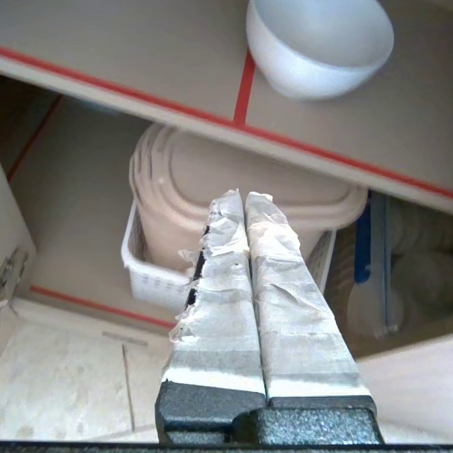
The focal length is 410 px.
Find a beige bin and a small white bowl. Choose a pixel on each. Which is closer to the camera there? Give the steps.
Beige bin: at (187, 167), depth ≈ 41.4 cm
Small white bowl: at (318, 39), depth ≈ 35.0 cm
Depths: 35.0 < 41.4
Closer to the camera: small white bowl
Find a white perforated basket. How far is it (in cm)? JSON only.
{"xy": [156, 280], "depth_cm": 54.2}
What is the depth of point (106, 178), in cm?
76.2
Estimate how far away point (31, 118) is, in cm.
78.4
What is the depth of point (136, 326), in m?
0.632
